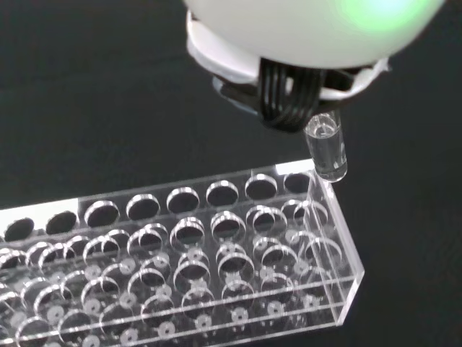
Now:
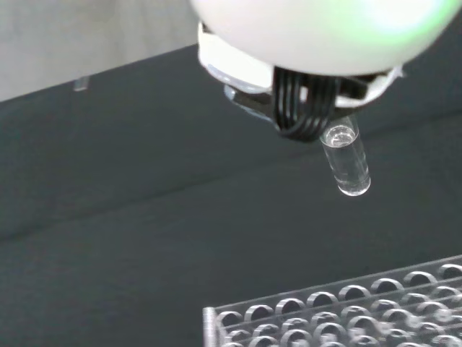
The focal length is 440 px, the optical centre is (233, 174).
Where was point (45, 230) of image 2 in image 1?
out of view
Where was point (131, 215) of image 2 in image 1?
out of view
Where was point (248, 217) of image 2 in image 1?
[37, 134]
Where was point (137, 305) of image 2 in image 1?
out of view
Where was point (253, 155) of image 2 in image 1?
[64, 65]
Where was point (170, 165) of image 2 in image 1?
out of view
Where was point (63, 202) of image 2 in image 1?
out of view
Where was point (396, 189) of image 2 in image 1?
[214, 115]
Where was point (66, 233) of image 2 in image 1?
out of view
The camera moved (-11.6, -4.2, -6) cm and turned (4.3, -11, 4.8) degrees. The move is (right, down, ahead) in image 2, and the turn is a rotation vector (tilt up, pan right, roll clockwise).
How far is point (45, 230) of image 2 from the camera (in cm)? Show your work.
Same point in image 1: out of view, so can't triangulate
Depth ≈ 54.9 cm
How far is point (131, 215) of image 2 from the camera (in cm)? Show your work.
Same point in image 1: out of view, so can't triangulate
Depth ≈ 53.4 cm
